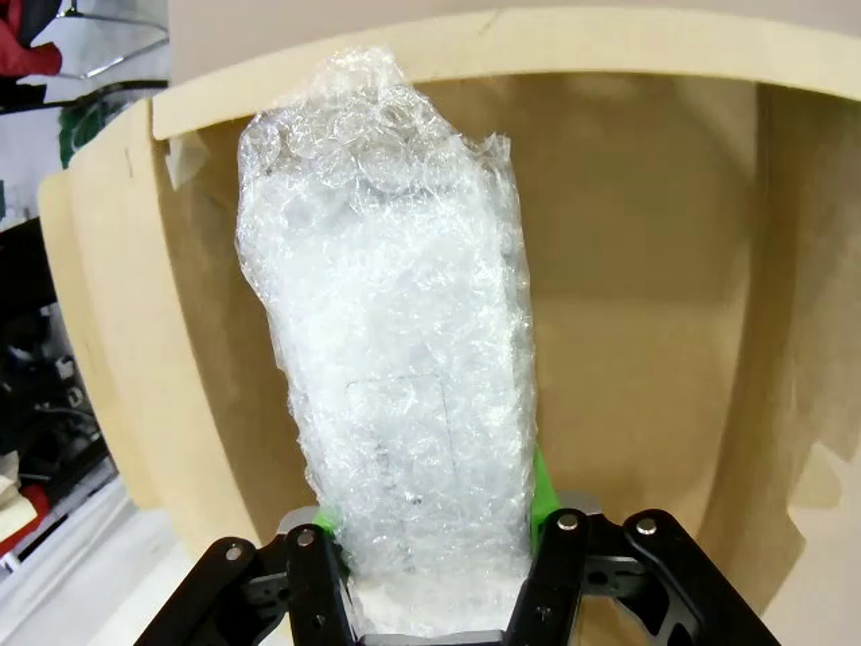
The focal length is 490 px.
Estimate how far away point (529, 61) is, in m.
0.081
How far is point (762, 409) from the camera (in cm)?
15.4
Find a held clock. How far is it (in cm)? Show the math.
Pixel: (392, 350)
Edges: (275, 361), (531, 324)
Size in the image = √((531 - 275)² + (361 - 324)²) = 259 px
True size ≈ 5.3 cm
Distance = focal length × true size / size in the image = 490 × 5.3 / 259 = 10.0 cm
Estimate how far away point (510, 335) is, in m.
0.094
